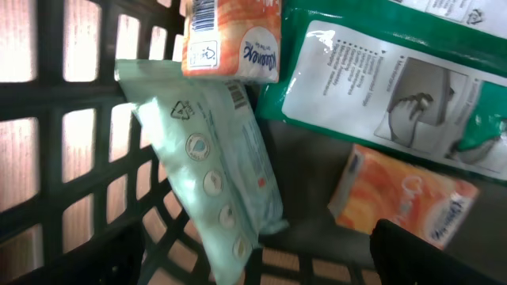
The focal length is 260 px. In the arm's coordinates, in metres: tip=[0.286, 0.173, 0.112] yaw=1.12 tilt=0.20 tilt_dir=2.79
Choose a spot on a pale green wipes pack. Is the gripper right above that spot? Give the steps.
Pale green wipes pack: at (214, 182)
Spot straight below the gripper: (255, 173)
Error right in the image ≈ -0.020 m
Error up in the image ≈ 0.006 m, after correcting for the viewing angle (in raw pixels, the point is below the landing spot)
Image right, in the arm's axes = (cos(yaw), sin(yaw)) = (cos(1.12), sin(1.12)) = (0.436, 0.900)
Image up, in the arm's axes = (-sin(yaw), cos(yaw)) = (-0.900, 0.436)
Move = error right × image right + error up × image up = -0.020 × (0.436, 0.900) + 0.006 × (-0.900, 0.436) = (-0.014, -0.015) m
New position = tip + move = (0.286, 0.173) + (-0.014, -0.015) = (0.272, 0.158) m
Length of the move = √((-0.014)² + (-0.015)²) = 0.021 m
Lined up (within 0.02 m)? 0.021 ≥ 0.02, so no
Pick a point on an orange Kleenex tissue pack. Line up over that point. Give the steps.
Orange Kleenex tissue pack: at (230, 39)
Spot straight below the gripper: (255, 173)
Error right in the image ≈ -0.011 m
Error up in the image ≈ 0.071 m
Image right, in the arm's axes = (cos(yaw), sin(yaw)) = (cos(1.12), sin(1.12)) = (0.436, 0.900)
Image up, in the arm's axes = (-sin(yaw), cos(yaw)) = (-0.900, 0.436)
Move = error right × image right + error up × image up = -0.011 × (0.436, 0.900) + 0.071 × (-0.900, 0.436) = (-0.069, 0.021) m
New position = tip + move = (0.286, 0.173) + (-0.069, 0.021) = (0.217, 0.194) m
Length of the move = √((-0.069)² + 0.021²) = 0.072 m
Lined up before the move (within 0.02 m)? 0.072 ≥ 0.02, so no
